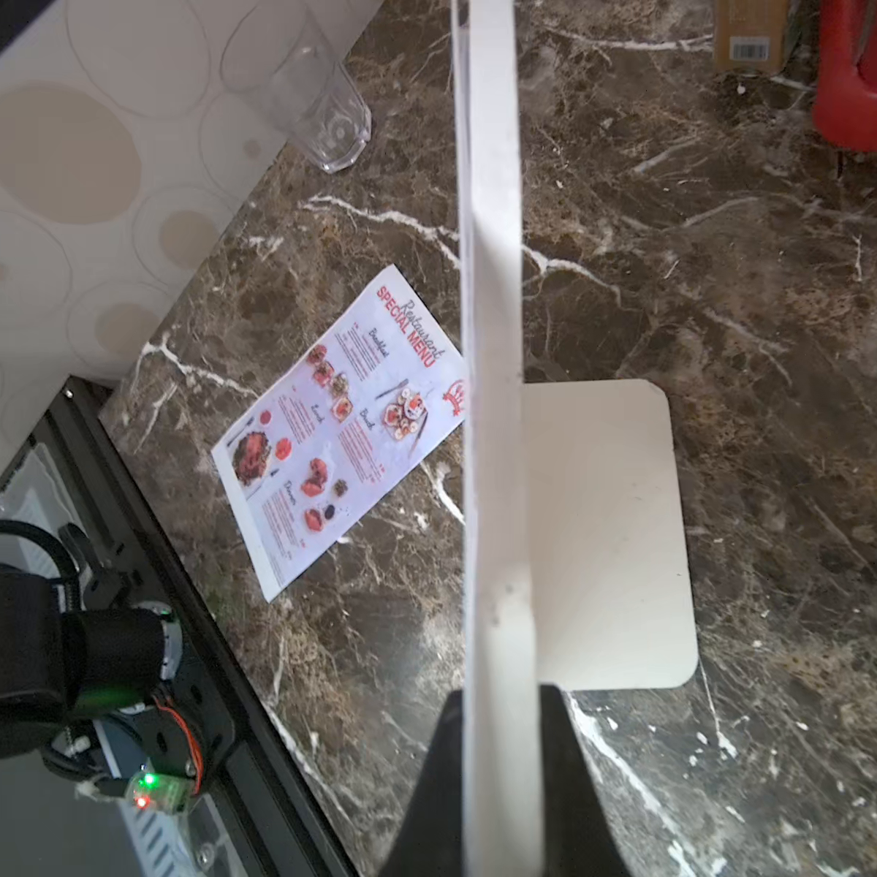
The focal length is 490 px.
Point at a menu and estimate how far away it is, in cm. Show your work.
Location: (367, 403)
Edge pixels: (237, 522), (440, 328)
Span in pixels = √((440 − 237)² + (522 − 328)²) = 281 px
Actual span ≈ 20.9 cm
Distance = focal length × actual span / span in pixels = 490 × 20.9 / 281 = 36.4 cm
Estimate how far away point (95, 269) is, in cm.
47.8
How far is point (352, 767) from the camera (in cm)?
29.4
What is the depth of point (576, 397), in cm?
29.2
